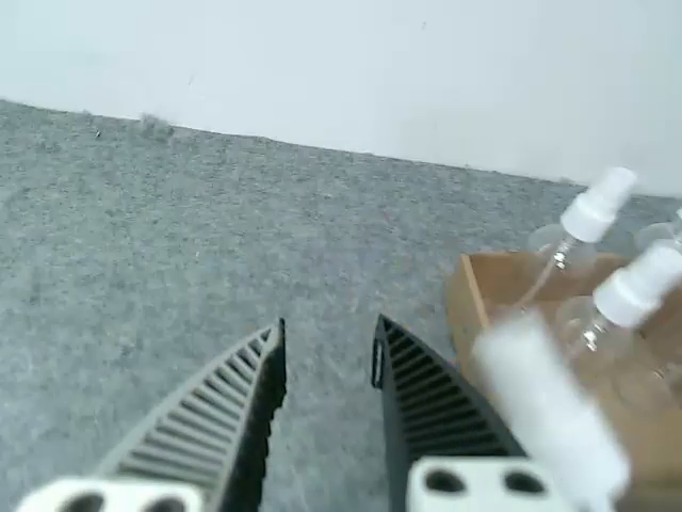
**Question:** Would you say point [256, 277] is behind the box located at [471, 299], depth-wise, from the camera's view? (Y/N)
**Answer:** Y.

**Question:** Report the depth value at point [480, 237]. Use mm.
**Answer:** 405 mm or so.

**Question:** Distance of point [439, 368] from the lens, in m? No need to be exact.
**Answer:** Maybe 0.10 m.

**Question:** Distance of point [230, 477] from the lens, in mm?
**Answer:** 77 mm from the camera.

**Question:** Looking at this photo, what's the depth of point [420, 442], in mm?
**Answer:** Close to 87 mm.

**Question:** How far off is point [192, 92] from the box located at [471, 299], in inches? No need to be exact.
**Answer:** 13 in or so.

